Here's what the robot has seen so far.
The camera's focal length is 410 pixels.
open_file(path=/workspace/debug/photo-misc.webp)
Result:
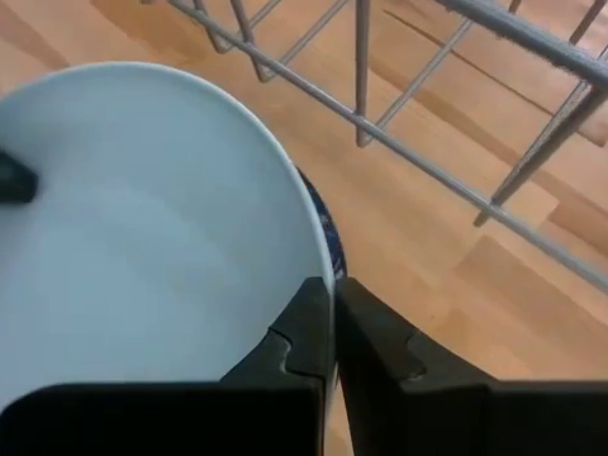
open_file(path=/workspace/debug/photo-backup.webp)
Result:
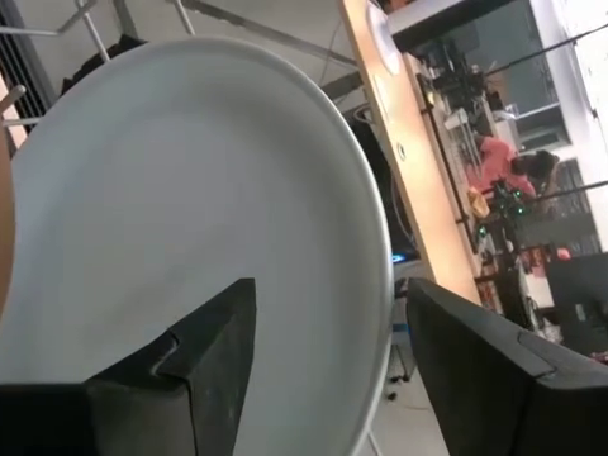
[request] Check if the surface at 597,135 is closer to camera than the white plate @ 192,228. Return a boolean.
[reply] false
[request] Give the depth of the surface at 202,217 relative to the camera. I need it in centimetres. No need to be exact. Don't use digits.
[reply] fifteen centimetres
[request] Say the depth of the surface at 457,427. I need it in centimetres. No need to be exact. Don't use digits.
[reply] eight centimetres
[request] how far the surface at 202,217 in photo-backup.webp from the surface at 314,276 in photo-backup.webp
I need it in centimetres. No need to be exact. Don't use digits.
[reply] five centimetres
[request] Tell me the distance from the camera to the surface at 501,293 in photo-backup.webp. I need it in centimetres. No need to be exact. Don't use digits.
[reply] two hundred fifty centimetres
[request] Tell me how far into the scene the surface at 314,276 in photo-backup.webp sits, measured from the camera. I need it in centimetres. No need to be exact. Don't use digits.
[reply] fourteen centimetres
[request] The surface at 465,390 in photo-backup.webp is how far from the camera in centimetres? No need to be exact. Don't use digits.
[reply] eight centimetres
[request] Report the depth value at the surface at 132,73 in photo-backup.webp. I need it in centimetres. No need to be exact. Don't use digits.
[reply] fifteen centimetres
